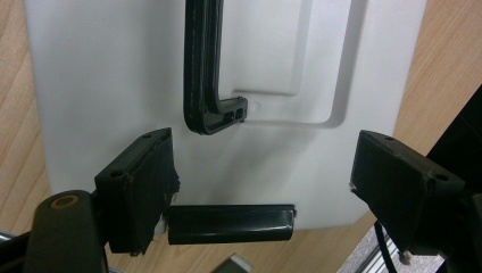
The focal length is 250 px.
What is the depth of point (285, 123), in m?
0.129
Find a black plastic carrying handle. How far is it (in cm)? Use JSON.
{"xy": [202, 68], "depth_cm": 7.2}
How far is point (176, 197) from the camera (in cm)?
12.8
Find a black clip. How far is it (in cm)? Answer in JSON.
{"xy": [230, 223], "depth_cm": 13.3}
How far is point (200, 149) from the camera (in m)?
0.123
